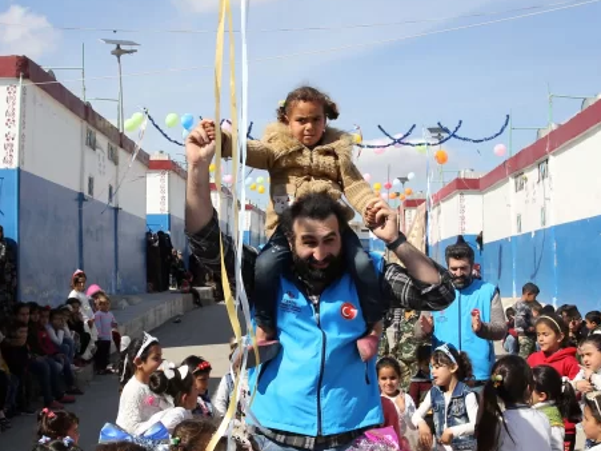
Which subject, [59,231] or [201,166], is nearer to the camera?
[201,166]

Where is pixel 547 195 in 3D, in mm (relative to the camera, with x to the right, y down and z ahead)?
(5269, -630, 18390)

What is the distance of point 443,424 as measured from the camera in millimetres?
5050

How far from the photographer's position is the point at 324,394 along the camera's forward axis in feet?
9.12

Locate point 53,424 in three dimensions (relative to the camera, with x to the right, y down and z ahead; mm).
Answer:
(-1146, 927, 3943)

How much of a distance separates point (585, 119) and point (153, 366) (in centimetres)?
1199

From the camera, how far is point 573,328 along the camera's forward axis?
34.1 feet

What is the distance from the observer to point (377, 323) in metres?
2.93

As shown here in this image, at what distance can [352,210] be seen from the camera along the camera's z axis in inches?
124

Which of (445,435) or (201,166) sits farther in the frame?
(445,435)

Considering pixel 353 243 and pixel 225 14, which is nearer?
pixel 225 14

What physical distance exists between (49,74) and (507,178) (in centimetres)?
1302

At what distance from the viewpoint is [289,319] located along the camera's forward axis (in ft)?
9.39

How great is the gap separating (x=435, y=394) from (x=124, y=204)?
17.3m

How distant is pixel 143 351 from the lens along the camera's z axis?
5.40 m

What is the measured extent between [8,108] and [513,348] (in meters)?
8.52

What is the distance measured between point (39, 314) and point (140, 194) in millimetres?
14485

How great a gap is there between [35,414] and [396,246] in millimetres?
7289

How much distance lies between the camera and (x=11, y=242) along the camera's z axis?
13.0m

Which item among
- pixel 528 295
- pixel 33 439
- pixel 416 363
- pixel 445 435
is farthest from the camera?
pixel 528 295

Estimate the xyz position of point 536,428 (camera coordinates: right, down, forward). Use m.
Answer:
(1.05, 0.90, 3.78)

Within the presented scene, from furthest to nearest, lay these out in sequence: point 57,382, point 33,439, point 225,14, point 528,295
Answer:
point 528,295 > point 57,382 > point 33,439 > point 225,14

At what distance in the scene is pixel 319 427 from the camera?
2.76 m
